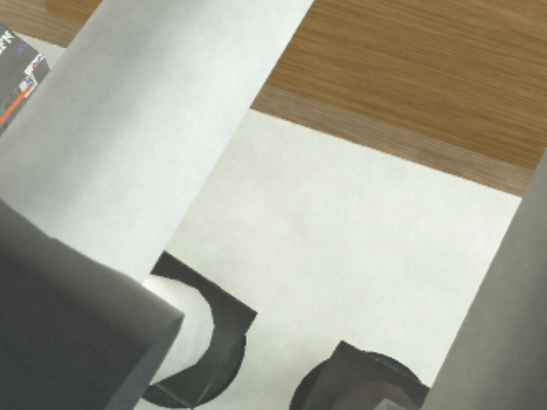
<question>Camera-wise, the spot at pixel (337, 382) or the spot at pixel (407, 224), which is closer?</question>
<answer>the spot at pixel (337, 382)</answer>
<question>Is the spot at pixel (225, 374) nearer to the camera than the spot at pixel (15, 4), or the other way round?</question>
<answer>the spot at pixel (225, 374)</answer>
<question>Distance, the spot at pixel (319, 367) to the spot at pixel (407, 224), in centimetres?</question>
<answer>approximately 17.5 cm</answer>
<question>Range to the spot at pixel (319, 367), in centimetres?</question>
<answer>approximately 110.0 cm</answer>
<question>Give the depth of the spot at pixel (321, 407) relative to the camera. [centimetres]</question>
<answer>approximately 98.5 cm</answer>
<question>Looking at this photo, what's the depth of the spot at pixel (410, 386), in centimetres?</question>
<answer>approximately 101.3 cm</answer>
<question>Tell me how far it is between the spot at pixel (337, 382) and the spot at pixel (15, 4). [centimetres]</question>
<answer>approximately 136.8 cm</answer>
